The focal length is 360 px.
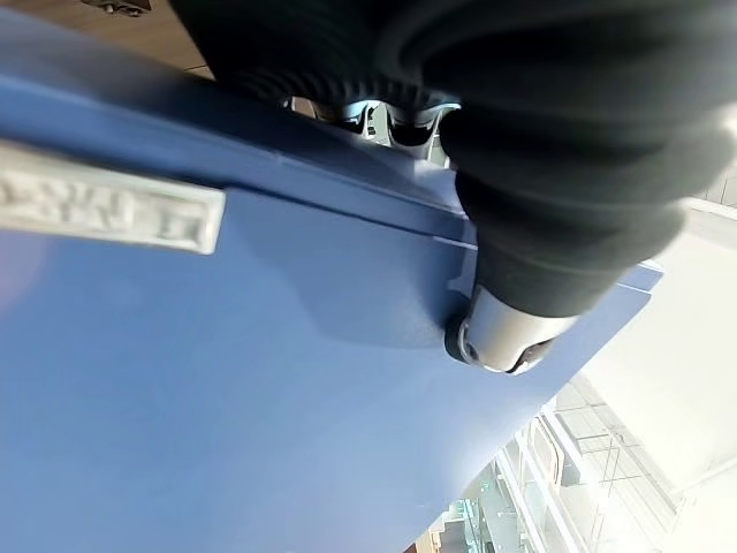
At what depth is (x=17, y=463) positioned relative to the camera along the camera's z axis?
89 millimetres

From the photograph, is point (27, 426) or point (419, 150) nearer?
point (27, 426)

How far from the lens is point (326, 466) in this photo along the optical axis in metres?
0.137

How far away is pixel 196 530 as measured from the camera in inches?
5.36

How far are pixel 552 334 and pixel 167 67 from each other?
0.356 ft

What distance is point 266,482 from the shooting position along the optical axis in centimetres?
13.1

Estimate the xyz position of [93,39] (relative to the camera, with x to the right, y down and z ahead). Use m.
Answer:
(-0.061, -0.055, 0.077)

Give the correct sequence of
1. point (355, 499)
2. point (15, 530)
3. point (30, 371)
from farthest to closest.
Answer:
point (355, 499) → point (15, 530) → point (30, 371)

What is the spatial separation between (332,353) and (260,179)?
0.053 m

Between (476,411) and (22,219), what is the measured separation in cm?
15.3

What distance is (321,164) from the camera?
7.2cm

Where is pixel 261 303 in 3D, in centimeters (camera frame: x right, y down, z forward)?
(-2.7, 0.2, 8.5)

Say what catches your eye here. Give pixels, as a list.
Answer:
- grey label plate [111,202]

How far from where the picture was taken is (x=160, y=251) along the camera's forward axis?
69mm

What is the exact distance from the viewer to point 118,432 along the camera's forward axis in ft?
0.305

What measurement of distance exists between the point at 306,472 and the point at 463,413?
0.220 ft

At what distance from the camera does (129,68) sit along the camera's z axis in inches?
2.75

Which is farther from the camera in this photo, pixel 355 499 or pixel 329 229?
pixel 355 499
